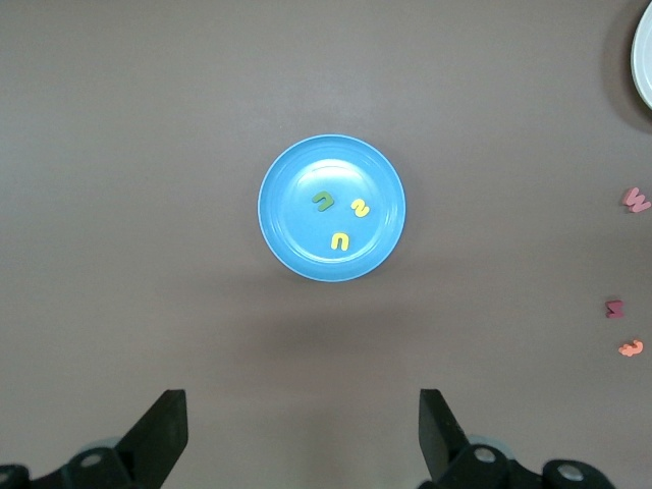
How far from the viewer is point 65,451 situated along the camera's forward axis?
2.032 feet

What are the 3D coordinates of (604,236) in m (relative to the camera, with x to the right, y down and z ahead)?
(0.391, -0.017, 0.555)

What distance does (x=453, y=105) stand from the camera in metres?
0.53

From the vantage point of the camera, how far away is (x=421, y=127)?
1.747ft

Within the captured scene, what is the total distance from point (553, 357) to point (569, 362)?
2.7 cm

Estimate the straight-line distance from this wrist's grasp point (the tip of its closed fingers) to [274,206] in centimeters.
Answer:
39.8

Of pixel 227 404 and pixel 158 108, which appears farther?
pixel 227 404

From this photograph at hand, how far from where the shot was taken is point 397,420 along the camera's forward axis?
1.984ft

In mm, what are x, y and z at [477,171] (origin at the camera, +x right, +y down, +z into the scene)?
(204, -107, 542)

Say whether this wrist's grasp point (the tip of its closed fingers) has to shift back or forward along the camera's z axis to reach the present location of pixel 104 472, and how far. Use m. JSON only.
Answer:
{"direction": "back", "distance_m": 0.066}

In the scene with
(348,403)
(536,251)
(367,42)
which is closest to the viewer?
(367,42)

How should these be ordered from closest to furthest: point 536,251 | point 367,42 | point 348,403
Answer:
point 367,42 < point 536,251 < point 348,403

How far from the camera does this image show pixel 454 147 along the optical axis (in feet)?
1.76

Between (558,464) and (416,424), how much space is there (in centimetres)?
55.3

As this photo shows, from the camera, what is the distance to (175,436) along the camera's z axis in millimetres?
140

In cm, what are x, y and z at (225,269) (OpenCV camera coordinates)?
(-14.9, 2.9, 56.8)

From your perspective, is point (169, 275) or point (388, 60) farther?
point (169, 275)

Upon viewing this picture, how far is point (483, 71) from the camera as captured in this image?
1.703 feet

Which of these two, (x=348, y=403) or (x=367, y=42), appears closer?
(x=367, y=42)

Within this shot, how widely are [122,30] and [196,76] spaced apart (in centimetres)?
11.1

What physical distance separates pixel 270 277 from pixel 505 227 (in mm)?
341

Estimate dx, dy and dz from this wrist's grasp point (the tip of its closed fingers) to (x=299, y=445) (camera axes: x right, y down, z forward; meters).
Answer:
(-0.037, 0.245, 0.450)

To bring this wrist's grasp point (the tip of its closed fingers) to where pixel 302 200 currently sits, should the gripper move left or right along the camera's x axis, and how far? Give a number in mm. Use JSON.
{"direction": "left", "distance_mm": 27}

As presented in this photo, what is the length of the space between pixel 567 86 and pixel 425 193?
0.23m

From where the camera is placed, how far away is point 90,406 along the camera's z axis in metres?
0.61

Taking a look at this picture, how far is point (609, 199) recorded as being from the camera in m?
0.55

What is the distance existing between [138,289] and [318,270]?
0.27 metres
